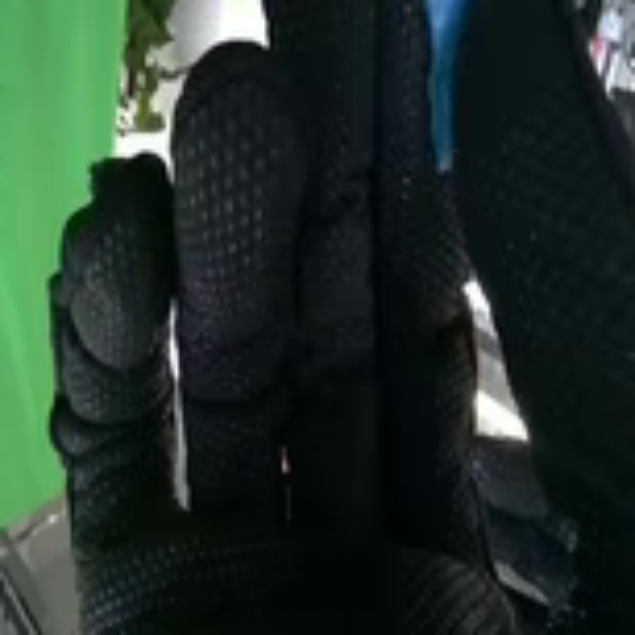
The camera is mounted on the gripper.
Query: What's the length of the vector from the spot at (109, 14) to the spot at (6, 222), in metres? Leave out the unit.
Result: 0.421
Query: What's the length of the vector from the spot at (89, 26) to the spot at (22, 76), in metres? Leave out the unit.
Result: 0.194
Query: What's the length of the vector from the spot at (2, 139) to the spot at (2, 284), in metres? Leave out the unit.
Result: 0.219
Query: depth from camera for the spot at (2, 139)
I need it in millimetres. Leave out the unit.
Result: 1077
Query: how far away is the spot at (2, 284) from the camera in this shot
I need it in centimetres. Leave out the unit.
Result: 115.2
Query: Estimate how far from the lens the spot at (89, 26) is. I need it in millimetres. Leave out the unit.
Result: 1204
